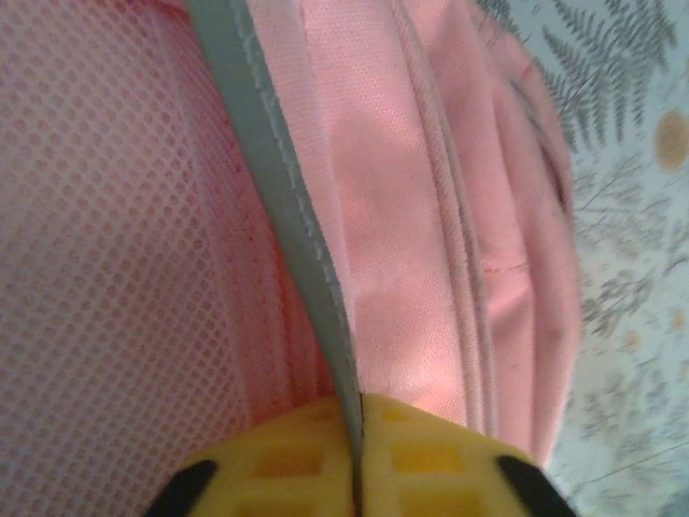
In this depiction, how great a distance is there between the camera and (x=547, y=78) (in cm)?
23.1

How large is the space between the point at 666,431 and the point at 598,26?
0.296 m

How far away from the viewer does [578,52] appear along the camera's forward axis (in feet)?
0.790

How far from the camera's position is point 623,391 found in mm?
290

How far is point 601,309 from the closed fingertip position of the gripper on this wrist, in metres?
0.240

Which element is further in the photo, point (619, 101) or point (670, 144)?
point (670, 144)

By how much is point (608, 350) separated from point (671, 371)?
83mm

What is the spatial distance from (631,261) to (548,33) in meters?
0.157

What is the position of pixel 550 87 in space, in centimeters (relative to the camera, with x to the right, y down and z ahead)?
(11.3, -9.6, 23.3)

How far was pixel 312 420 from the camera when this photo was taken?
76 millimetres

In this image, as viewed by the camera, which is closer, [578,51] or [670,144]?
[578,51]

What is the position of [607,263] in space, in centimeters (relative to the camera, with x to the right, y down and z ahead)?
(16.8, 0.3, 26.9)

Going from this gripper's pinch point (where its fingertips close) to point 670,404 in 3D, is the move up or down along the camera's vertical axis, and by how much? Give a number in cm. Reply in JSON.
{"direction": "down", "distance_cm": 7.7}

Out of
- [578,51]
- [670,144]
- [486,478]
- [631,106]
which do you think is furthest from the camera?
[670,144]

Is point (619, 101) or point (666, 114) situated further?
point (666, 114)

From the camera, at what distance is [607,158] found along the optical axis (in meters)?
0.260

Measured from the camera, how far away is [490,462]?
0.062 m

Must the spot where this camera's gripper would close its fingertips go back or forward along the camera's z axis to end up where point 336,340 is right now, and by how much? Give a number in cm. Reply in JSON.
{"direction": "back", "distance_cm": 1.8}

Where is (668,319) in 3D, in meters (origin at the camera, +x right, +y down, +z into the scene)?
(0.236, 0.044, 0.306)

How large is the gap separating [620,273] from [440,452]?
26.4 centimetres

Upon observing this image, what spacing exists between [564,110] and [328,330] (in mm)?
230

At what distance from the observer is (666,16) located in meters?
0.273

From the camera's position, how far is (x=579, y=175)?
9.84 inches

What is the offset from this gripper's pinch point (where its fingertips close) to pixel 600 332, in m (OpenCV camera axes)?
(0.163, 0.013, 0.178)

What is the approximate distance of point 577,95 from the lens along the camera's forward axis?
0.799 ft

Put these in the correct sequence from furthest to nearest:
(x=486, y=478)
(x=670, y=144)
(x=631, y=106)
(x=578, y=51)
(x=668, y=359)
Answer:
(x=668, y=359), (x=670, y=144), (x=631, y=106), (x=578, y=51), (x=486, y=478)
